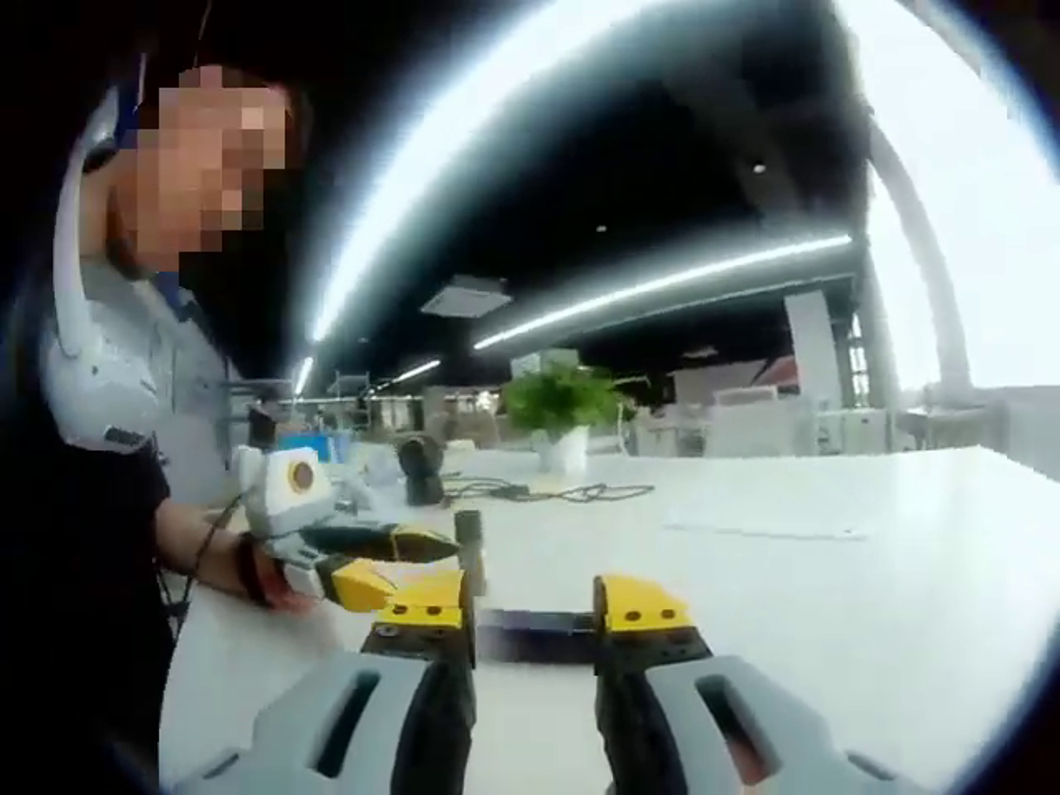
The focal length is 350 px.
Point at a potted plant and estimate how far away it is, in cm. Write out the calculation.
Position in the image: (554, 404)
Edges: (535, 434), (611, 382)
Size in pixels = sqrt((611 - 535)^2 + (434 - 382)^2) = 92 px
Physical size ≈ 26.0 cm
Depth = focal length * physical size / size in pixels = 350 * 26.0 / 92 = 98.9 cm
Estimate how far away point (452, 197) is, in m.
2.514
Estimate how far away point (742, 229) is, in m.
2.812
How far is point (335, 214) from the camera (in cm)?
234.9
